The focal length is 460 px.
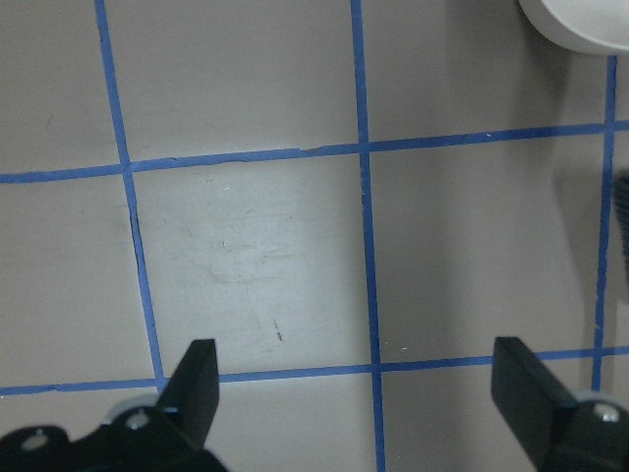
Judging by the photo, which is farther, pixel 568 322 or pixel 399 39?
pixel 568 322

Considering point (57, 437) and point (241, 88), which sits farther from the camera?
point (241, 88)

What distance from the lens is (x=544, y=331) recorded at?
490 millimetres

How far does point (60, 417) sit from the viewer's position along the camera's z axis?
516 mm

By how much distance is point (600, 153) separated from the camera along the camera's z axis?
1.485 ft

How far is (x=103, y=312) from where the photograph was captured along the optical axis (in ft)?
1.609

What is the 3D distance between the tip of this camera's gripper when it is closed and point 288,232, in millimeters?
318

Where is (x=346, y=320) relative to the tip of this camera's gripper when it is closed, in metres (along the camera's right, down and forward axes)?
(0.014, 0.052, 0.331)

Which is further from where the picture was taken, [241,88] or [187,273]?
[187,273]

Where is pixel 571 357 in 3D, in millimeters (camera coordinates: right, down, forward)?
(269, 133, 495)

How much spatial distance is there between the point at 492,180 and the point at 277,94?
0.751 ft

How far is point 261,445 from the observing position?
0.521 meters

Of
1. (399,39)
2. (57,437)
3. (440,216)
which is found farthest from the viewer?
(440,216)

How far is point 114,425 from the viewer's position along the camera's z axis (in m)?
0.097

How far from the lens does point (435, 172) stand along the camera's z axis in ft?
1.503

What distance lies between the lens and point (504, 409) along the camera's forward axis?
135 mm

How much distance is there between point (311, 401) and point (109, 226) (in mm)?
285

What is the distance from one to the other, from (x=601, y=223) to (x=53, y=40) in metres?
0.568

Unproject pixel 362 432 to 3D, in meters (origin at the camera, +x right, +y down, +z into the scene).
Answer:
(0.045, 0.222, 0.516)

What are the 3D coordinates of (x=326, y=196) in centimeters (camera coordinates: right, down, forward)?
(0.4, -3.9, 46.4)

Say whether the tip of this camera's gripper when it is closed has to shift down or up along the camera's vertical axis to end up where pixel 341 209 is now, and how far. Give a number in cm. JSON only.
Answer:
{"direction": "up", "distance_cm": 6.4}

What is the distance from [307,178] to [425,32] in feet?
0.579

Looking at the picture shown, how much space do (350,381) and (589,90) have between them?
0.380 metres

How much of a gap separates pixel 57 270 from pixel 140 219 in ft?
0.349

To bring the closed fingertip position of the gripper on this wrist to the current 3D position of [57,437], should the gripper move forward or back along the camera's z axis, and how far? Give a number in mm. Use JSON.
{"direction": "back", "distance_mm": 65}

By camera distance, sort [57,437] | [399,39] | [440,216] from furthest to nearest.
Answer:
1. [440,216]
2. [399,39]
3. [57,437]

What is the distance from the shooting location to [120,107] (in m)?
0.448
